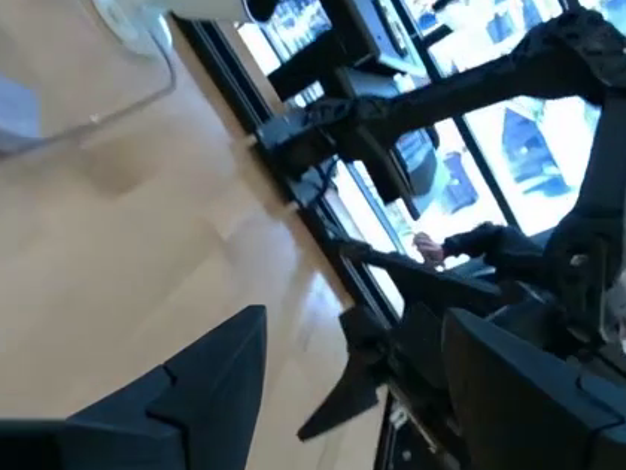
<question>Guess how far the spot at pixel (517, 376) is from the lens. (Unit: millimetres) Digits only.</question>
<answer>74</answer>
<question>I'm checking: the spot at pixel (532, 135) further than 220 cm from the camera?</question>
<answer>yes</answer>
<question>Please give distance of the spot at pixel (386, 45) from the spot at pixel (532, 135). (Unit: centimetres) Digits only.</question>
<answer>260.3</answer>
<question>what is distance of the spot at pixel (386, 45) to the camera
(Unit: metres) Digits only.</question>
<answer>1.060</answer>
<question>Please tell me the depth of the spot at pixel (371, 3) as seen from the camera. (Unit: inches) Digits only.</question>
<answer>43.5</answer>
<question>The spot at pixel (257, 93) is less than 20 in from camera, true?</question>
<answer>no</answer>
